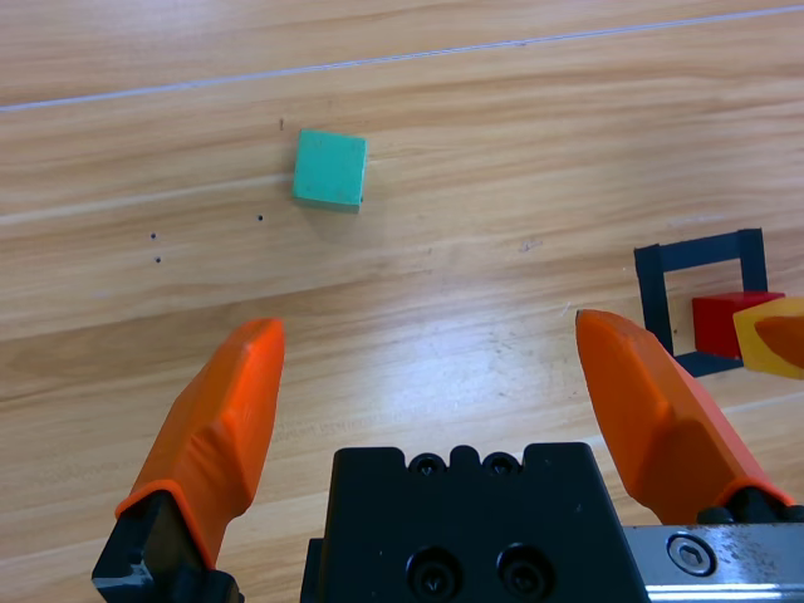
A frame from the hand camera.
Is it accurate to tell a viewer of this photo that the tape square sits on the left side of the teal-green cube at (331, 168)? No.
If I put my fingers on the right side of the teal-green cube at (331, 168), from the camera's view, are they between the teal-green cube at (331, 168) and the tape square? Yes.
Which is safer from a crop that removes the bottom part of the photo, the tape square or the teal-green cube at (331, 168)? The teal-green cube.
